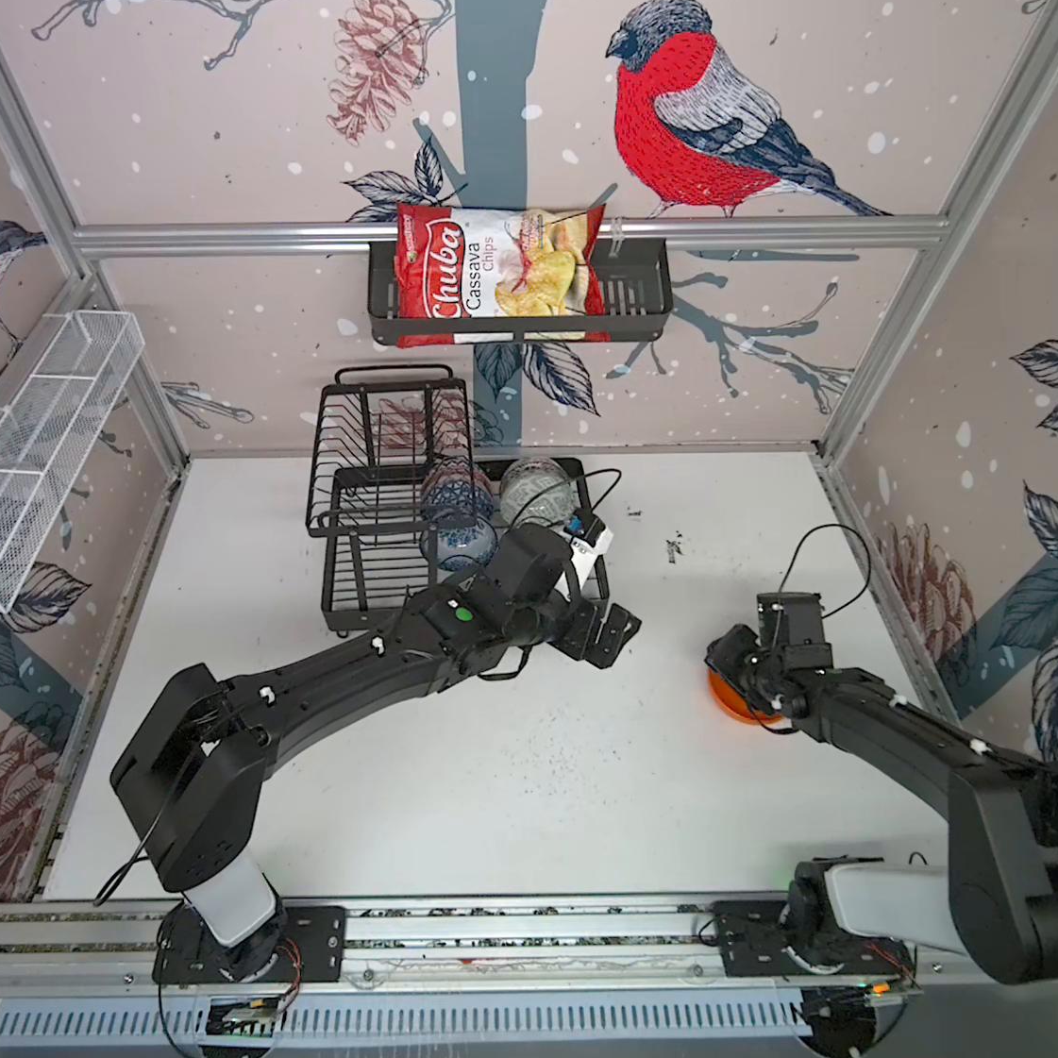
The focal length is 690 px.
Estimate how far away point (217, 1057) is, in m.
0.679
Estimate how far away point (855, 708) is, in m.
0.607
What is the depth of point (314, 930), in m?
0.745
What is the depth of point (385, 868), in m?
0.815
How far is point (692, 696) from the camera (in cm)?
94.1
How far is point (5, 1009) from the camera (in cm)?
71.0
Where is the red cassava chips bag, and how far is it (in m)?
(453, 261), 0.905 m
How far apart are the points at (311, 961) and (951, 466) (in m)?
1.020
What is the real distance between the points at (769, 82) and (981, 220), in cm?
35.7
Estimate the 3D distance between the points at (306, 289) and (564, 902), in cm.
90.2
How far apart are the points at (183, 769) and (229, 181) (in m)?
0.789
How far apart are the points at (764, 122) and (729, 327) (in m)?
0.312
